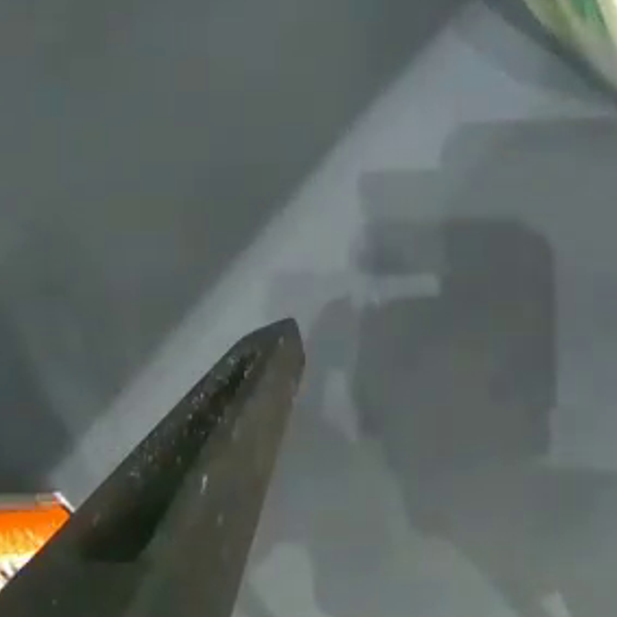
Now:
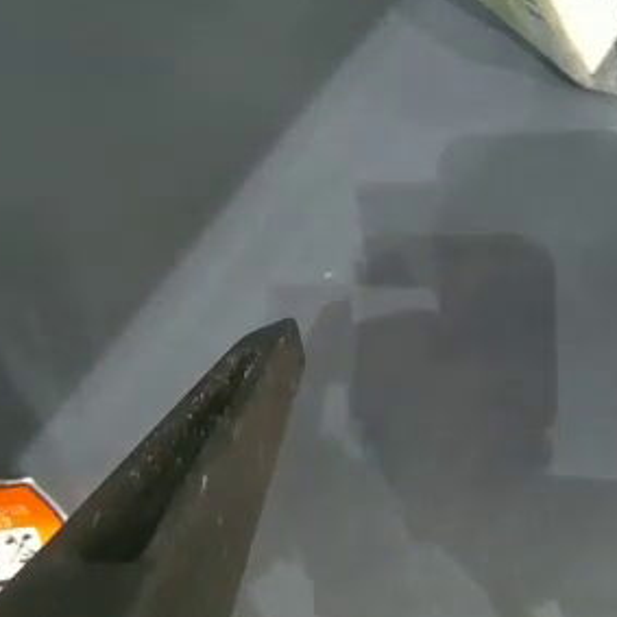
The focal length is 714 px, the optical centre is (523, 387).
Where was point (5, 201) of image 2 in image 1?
[39, 208]
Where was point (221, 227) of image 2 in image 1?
[264, 246]
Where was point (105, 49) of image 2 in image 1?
[147, 55]
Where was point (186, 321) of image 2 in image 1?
[226, 341]
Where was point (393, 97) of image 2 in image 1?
[448, 120]
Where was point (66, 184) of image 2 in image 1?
[103, 193]
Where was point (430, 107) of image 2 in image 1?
[486, 133]
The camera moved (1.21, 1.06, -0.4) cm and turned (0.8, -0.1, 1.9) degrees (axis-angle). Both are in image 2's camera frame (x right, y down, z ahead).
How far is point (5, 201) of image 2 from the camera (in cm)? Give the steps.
Match in image 1: (39, 208)
Lens distortion: too large to triangulate
Estimated depth ≈ 20.3 cm
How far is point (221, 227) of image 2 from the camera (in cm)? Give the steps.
Match in image 1: (264, 246)
Lens distortion: small
Corrected for the turn = (264, 246) rotated by (-0.8, 0.1, -1.9) degrees = (262, 265)
Shift in x = 262 − 221 = 41 px
Pixels from centre = 262 − 523 = -261 px
Depth = (focal length × move right − pixels from centre × move ahead) ÷ shift = (714 × 1.21 − (-261) × (-0.4)) ÷ 41 = (863.94 − 104.4) ÷ 41 = 759.54 ÷ 41 = 18.5 cm
